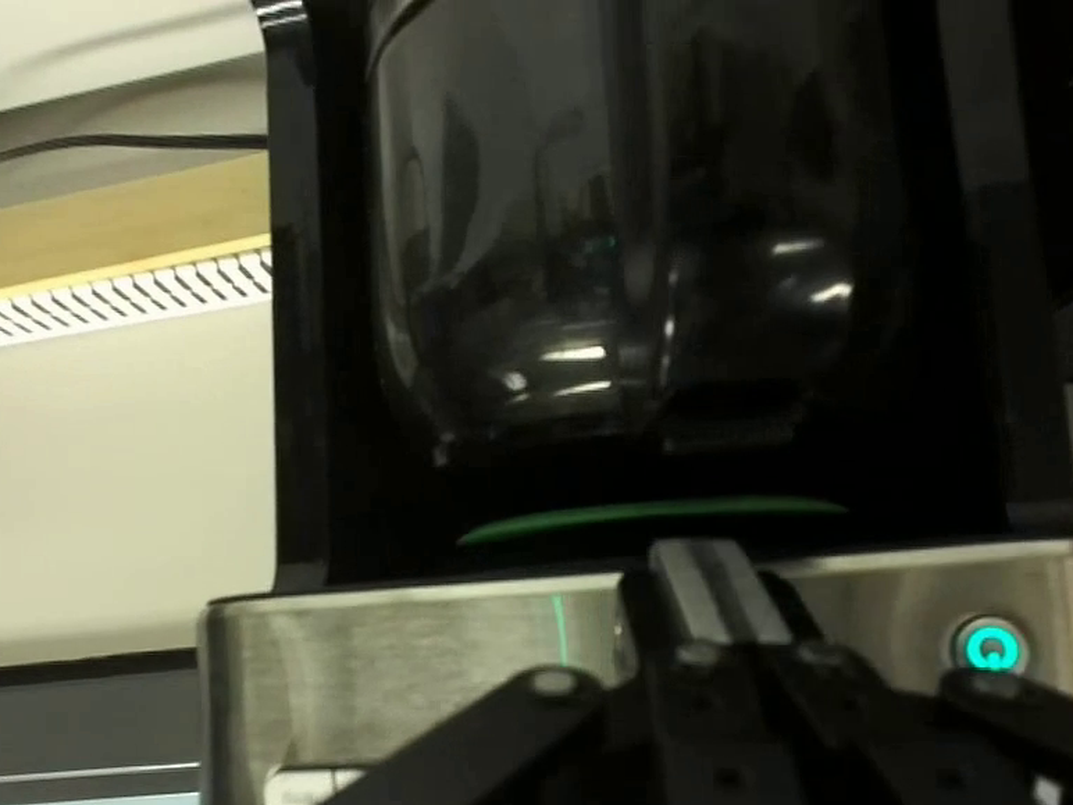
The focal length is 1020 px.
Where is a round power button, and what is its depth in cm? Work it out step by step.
Position in the image: (991, 648)
Endpoints: (954, 639), (1028, 648)
Apparent size = √((1028 - 954)² + (648 - 639)²) = 75 px
Physical size ≈ 1.1 cm
Distance = focal length · physical size / apparent size = 1020 · 1.1 / 75 = 15.0 cm
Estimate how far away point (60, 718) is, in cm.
57.2
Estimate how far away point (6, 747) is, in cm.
57.6
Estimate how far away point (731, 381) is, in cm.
18.4
